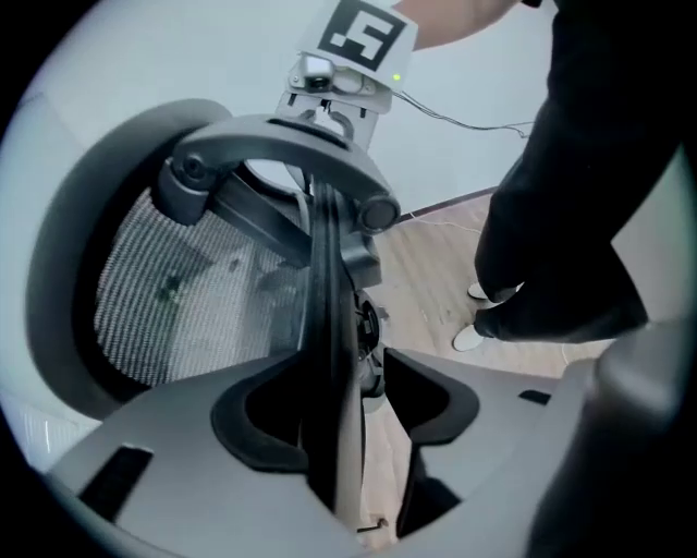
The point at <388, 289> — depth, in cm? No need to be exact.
I'd estimate 112 cm.
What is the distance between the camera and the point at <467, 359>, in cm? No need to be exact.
I'd estimate 76 cm.
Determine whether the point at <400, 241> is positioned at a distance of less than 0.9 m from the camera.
No
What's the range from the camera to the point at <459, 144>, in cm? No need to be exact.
That's 92 cm.
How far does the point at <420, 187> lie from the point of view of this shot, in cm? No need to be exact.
Close to 118 cm.
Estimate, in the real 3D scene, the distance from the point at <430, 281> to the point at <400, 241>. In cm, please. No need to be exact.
I get 42 cm.
